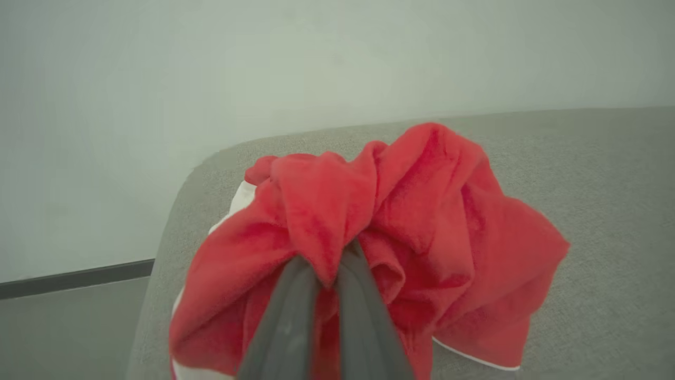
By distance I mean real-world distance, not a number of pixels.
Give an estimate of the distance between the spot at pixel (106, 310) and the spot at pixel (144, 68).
Approx. 21.1 inches.
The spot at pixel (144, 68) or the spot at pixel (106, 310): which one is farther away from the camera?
The spot at pixel (106, 310).
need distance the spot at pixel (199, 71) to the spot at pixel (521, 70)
Approx. 17.2 inches.
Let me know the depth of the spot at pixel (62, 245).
Approx. 17.7 inches.
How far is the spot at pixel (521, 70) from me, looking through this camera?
Approx. 14.4 inches.
